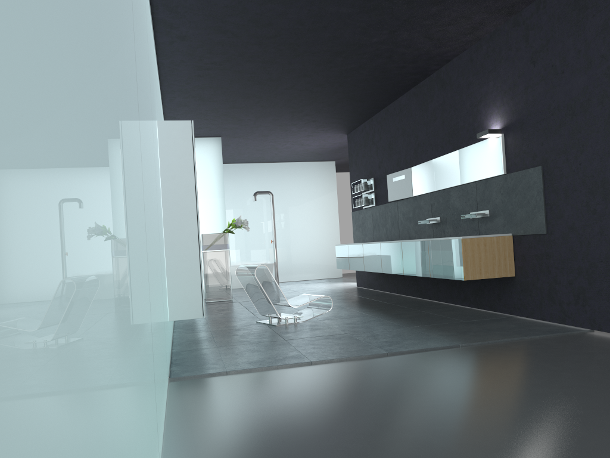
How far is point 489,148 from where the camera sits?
23.6 feet

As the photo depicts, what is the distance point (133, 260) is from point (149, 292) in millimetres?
872

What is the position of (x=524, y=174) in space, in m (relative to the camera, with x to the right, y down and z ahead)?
(2.72, -0.82, 6.54)

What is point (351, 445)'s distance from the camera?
114 inches

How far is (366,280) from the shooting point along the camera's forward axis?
12437mm

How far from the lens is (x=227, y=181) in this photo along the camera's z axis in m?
16.3

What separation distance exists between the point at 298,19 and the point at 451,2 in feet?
5.88

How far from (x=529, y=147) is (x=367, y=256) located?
13.8ft

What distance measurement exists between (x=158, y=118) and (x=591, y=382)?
531 cm

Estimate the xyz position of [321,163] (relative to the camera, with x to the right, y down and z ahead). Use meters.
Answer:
(0.55, -2.47, 16.98)

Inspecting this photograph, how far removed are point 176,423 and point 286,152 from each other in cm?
1225

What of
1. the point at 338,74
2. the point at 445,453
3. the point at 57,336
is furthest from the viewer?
the point at 338,74

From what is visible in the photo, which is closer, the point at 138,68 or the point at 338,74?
the point at 138,68

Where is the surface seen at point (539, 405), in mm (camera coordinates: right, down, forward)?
(1492, 1051, 3362)

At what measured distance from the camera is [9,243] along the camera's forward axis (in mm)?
525

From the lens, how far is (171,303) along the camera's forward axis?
229 inches

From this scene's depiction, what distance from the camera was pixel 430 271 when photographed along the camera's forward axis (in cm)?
757

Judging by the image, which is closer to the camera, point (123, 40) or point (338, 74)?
point (123, 40)

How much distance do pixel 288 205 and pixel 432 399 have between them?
13.3 meters

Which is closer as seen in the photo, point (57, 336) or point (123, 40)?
point (57, 336)

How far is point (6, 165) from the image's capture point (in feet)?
1.74

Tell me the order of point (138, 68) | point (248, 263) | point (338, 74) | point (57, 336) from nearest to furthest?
point (57, 336), point (138, 68), point (338, 74), point (248, 263)

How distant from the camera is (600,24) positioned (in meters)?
5.29
